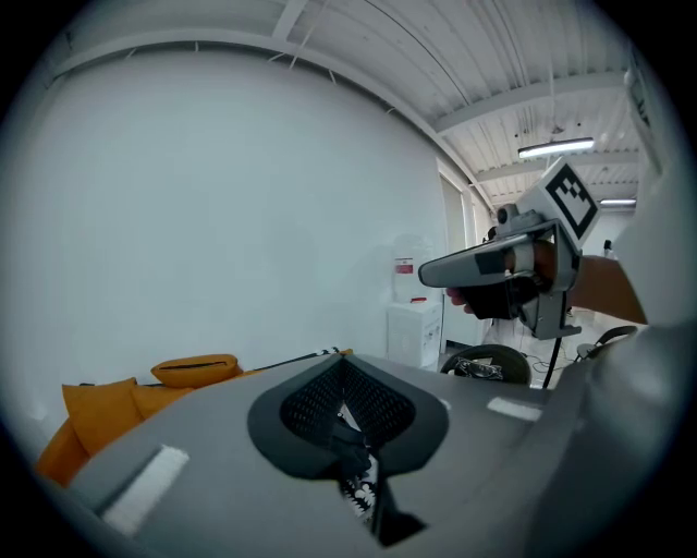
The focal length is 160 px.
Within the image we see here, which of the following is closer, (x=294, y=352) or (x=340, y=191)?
(x=294, y=352)

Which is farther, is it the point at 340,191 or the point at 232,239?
the point at 340,191

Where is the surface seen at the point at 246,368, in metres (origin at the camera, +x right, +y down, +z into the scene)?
(-0.512, 0.464, 0.689)

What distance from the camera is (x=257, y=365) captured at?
0.72 meters

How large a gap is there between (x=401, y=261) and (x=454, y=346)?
63.56 inches

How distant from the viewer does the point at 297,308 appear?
85.6 centimetres

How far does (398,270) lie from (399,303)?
0.792ft

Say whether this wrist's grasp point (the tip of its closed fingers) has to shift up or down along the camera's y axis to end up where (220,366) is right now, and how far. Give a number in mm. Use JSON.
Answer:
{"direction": "down", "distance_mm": 307}

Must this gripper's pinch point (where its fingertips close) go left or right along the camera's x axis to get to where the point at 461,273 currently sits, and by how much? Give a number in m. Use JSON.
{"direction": "right", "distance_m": 0.083}

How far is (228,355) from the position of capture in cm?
56.2

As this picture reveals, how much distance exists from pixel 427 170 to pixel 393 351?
2.08m

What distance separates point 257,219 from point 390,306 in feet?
3.36

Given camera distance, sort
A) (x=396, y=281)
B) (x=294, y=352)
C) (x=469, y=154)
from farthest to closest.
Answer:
(x=469, y=154) → (x=396, y=281) → (x=294, y=352)

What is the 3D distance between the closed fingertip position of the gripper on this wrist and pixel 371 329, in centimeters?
112.5

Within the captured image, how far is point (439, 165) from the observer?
6.903 ft

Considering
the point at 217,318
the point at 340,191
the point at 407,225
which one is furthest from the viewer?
the point at 407,225

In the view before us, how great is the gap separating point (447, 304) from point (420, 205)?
122.1 cm

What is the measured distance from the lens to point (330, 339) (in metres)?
0.97

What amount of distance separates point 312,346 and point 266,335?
0.27 m

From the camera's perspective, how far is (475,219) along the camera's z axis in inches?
130.32

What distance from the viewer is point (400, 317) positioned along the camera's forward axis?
3.672 feet

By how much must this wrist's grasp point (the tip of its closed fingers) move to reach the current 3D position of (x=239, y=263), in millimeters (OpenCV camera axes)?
(-518, -119, 575)

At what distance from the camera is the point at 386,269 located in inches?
49.11

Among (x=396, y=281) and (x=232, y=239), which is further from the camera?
(x=396, y=281)

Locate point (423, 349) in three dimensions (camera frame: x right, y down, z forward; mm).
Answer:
(507, 491, 1010)

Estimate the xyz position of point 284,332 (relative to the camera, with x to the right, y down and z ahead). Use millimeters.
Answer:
(-336, 295, 813)

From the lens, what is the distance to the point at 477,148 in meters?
1.98
